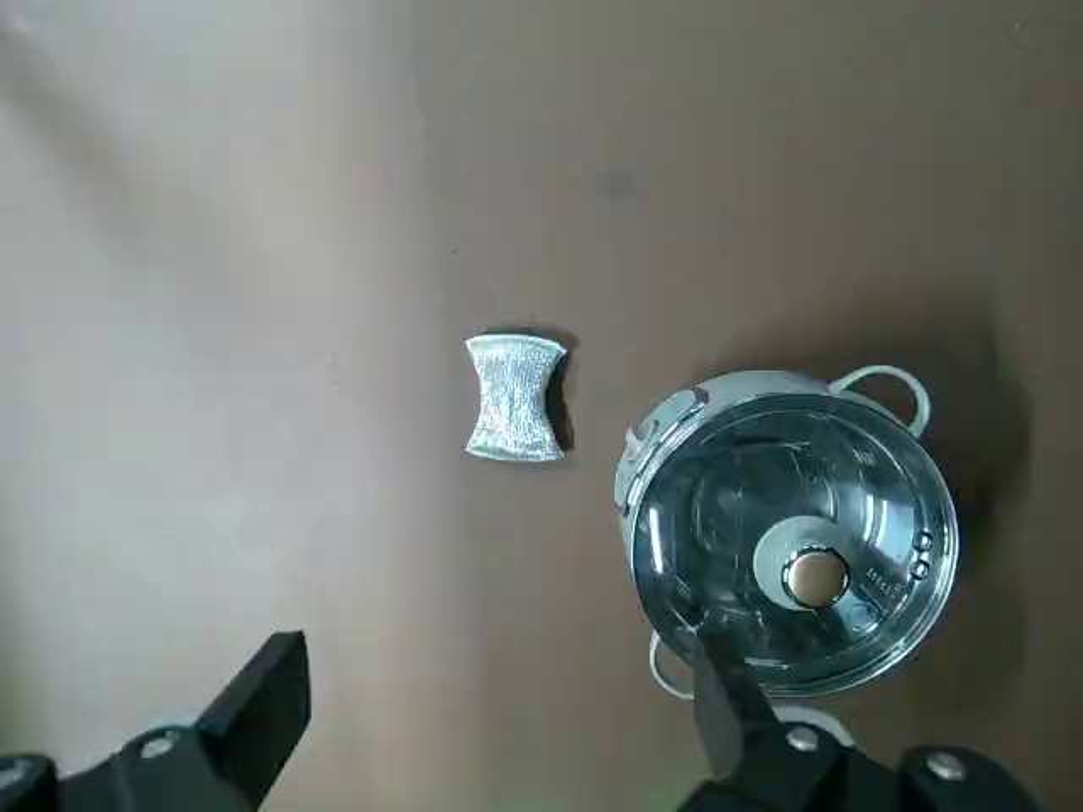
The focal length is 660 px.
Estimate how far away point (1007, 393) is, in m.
0.584
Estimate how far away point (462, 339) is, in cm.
62.1
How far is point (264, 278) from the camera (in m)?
0.630
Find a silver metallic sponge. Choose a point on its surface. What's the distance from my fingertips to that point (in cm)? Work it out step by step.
Where the fingertips would meet: at (507, 638), depth ≈ 15.6 cm
Silver metallic sponge: at (513, 362), depth ≈ 60.6 cm
Forward = object depth − fingertip depth = 60.6 − 15.6 = 45.0 cm
Right of the fingertips ≈ -1.9 cm
Down from the fingertips ≈ -9.7 cm
Straight-line distance = √(forward² + right² + down²) = √(45.0² + (-1.9)² + (-9.7)²) = 46.1 cm
